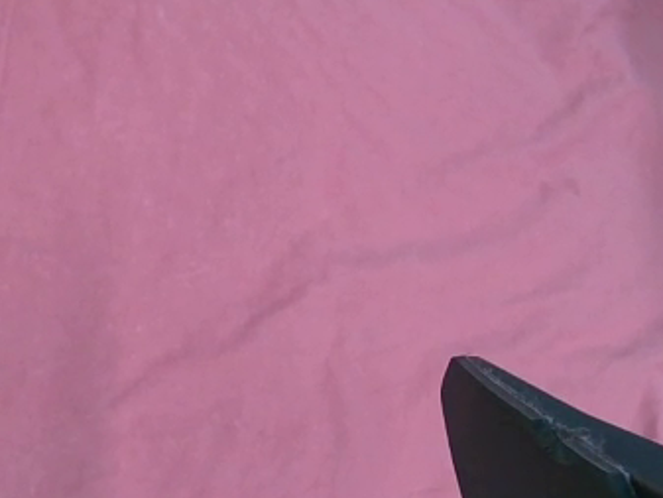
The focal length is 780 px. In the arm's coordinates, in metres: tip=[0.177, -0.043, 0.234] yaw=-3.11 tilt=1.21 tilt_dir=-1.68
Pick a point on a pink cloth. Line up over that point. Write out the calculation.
Pink cloth: at (339, 107)
Spot straight below the gripper: (57, 460)
Error right in the picture ≈ 0.150 m
Error up in the picture ≈ 0.204 m
Picture right, in the arm's axes = (cos(yaw), sin(yaw)) = (cos(-3.11), sin(-3.11)) = (-1.000, -0.032)
Picture up, in the arm's axes = (-sin(yaw), cos(yaw)) = (0.032, -1.000)
Move = error right × picture right + error up × picture up = 0.150 × (-1.000, -0.032) + 0.204 × (0.032, -1.000) = (-0.143, -0.209) m
Goal = tip + move = (0.177, -0.043) + (-0.143, -0.209) = (0.034, -0.252) m
Length of the move = √((-0.143)² + (-0.209)²) = 0.253 m
Lined up to begin with (within 0.02 m)? 0.253 ≥ 0.02, so no
